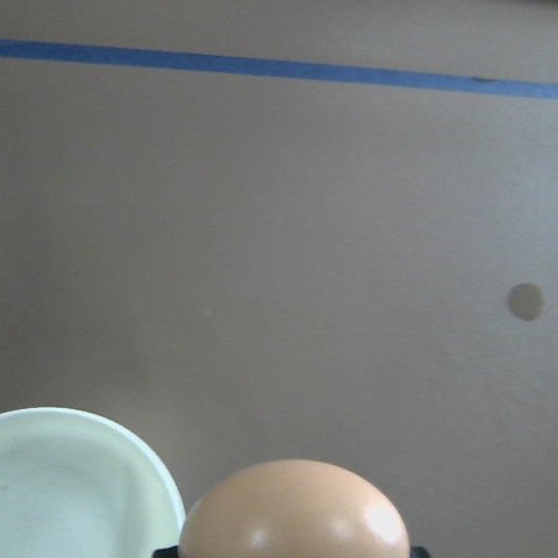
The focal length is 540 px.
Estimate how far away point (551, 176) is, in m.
0.329
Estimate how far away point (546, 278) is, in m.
0.319
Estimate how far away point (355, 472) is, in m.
0.284
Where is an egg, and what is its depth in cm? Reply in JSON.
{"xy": [291, 508], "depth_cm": 13.5}
